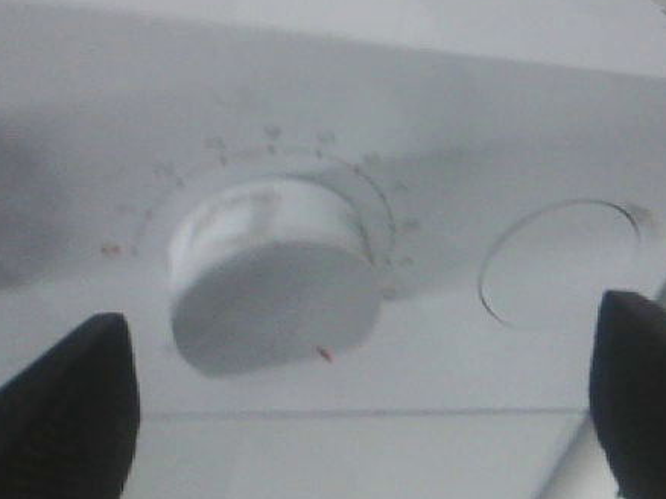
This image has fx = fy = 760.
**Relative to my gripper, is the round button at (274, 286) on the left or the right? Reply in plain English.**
Easy: left.

